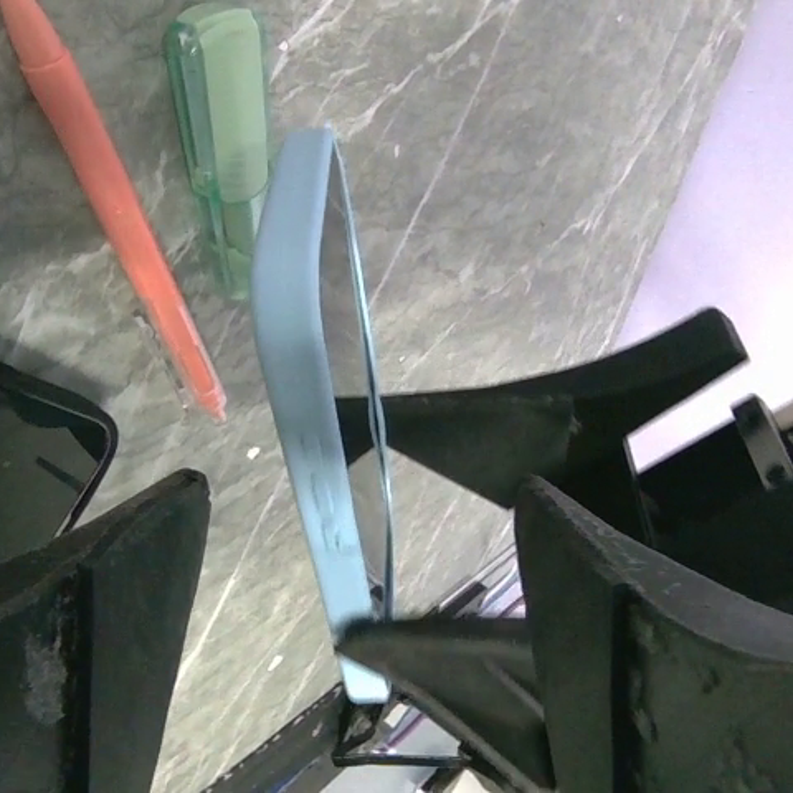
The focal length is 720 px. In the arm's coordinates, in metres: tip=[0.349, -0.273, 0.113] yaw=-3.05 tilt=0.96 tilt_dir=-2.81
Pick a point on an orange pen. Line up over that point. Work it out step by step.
Orange pen: pixel (109, 182)
Spot straight below the gripper: (75, 326)
Error right in the picture ≈ 0.014 m
Error up in the picture ≈ 0.039 m
Picture right, in the arm's axes = (cos(yaw), sin(yaw)) = (cos(-3.05), sin(-3.05)) = (-0.996, -0.091)
Picture up, in the arm's axes = (-sin(yaw), cos(yaw)) = (0.091, -0.996)
Move = error right * picture right + error up * picture up = 0.014 * (-0.996, -0.091) + 0.039 * (0.091, -0.996) = (-0.010, -0.040) m
Goal = tip + move = (0.349, -0.273) + (-0.010, -0.040) = (0.339, -0.313) m
Length of the move = sqrt((-0.010)^2 + (-0.040)^2) = 0.041 m
Lined up before the move (within 0.02 m)? 0.041 >= 0.02, so no
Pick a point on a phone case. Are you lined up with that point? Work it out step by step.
Phone case: pixel (299, 364)
Spot straight below the gripper: (75, 326)
Error right in the picture ≈ -0.013 m (measured in the arm's xy plane; from this camera angle, the point appears right of the landing spot)
Error up in the picture ≈ 0.037 m (measured in the arm's xy plane; from this camera angle, the point appears below the landing spot)
Picture right, in the arm's axes = (cos(yaw), sin(yaw)) = (cos(-3.05), sin(-3.05)) = (-0.996, -0.091)
Picture up, in the arm's axes = (-sin(yaw), cos(yaw)) = (0.091, -0.996)
Move = error right * picture right + error up * picture up = -0.013 * (-0.996, -0.091) + 0.037 * (0.091, -0.996) = (0.016, -0.036) m
Goal = tip + move = (0.349, -0.273) + (0.016, -0.036) = (0.365, -0.309) m
Length of the move = sqrt(0.016^2 + (-0.036)^2) = 0.039 m
Lined up (within 0.02 m)? 0.039 >= 0.02, so no
